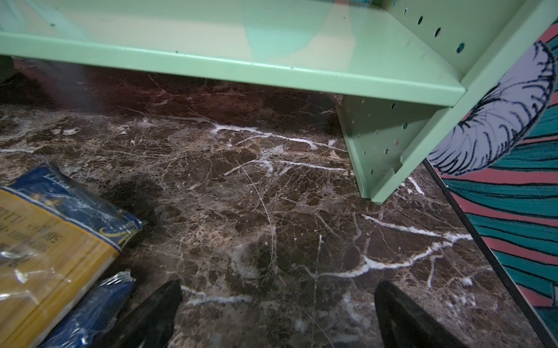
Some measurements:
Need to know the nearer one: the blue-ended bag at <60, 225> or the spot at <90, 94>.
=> The blue-ended bag at <60, 225>
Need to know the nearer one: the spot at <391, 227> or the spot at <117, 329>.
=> The spot at <117, 329>
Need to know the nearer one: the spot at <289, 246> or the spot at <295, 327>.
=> The spot at <295, 327>
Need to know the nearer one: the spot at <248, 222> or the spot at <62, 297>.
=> The spot at <62, 297>
